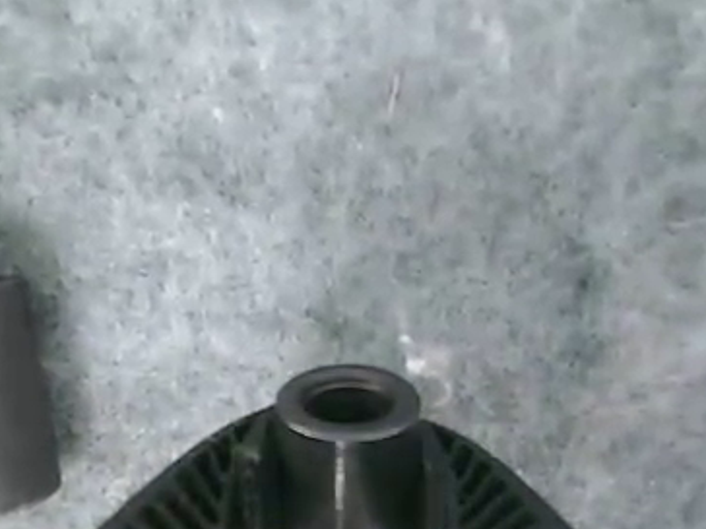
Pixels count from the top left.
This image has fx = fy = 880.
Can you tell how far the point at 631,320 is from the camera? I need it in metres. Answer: 0.130
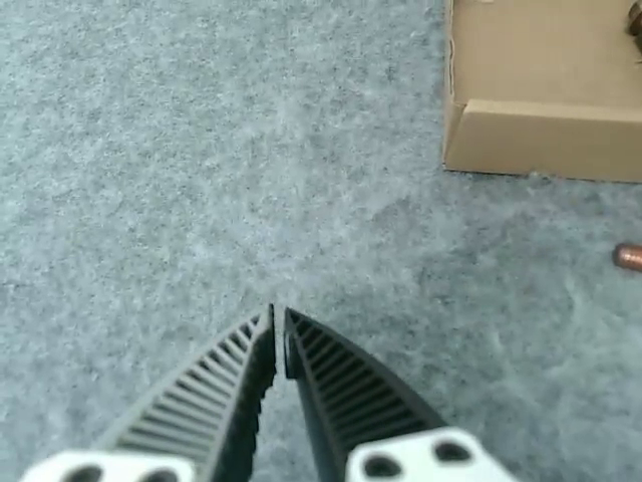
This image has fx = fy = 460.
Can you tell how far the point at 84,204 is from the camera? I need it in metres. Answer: 0.207
